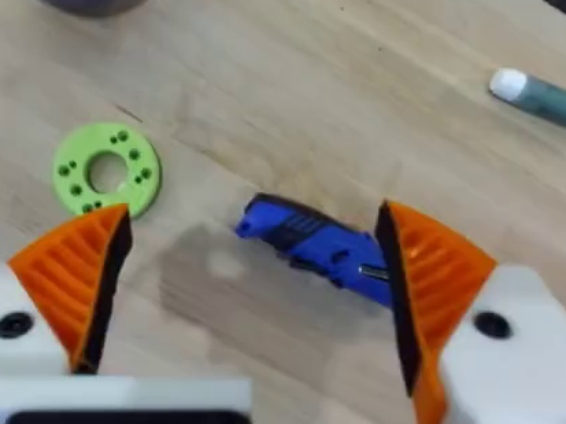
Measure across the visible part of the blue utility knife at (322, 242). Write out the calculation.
True size ≈ 4.8 cm
Edges: (310, 270), (333, 220)
Apparent size = √((333 - 310)² + (270 - 220)²) = 55 px
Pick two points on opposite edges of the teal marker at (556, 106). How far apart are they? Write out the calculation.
True size ≈ 3.3 cm
Edges: (551, 121), (564, 89)
Apparent size = √((564 - 551)² + (121 - 89)²) = 35 px
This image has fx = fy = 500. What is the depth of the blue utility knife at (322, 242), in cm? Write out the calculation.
Distance = focal length · true size / apparent size = 500 · 4.8 / 55 = 43.6 cm
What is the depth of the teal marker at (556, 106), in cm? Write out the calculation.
Distance = focal length · true size / apparent size = 500 · 3.3 / 35 = 47.1 cm
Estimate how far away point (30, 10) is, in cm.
45.3
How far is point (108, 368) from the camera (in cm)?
43.5
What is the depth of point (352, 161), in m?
0.476
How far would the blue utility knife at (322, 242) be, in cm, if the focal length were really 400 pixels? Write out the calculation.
Distance = focal length · true size / apparent size = 400 · 4.8 / 55 = 34.9 cm
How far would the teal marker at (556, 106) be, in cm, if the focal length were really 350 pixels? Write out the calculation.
Distance = focal length · true size / apparent size = 350 · 3.3 / 35 = 33.0 cm
